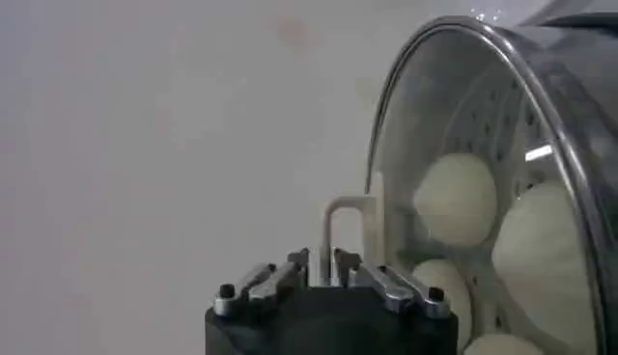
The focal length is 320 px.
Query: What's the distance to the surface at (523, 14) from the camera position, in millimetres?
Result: 384
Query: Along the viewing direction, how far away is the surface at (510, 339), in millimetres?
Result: 187
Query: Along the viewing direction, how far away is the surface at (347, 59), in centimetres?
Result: 70.3
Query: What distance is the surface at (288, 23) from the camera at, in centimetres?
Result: 73.0
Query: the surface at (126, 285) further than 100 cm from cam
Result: Nope
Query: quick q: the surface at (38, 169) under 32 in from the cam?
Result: Yep
